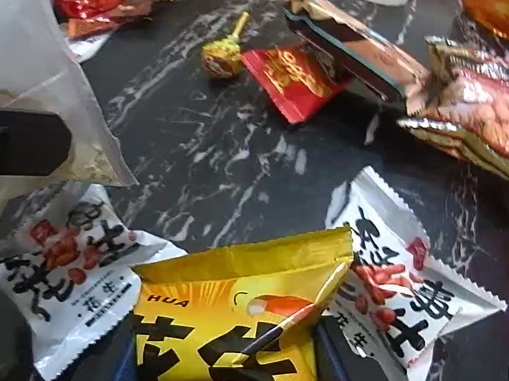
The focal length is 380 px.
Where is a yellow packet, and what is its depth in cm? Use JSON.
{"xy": [226, 357], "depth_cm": 8.6}
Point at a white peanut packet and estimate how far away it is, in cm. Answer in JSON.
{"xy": [398, 297], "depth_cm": 10.5}
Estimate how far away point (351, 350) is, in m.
0.09
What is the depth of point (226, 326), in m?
0.10
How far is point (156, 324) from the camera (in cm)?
10.3
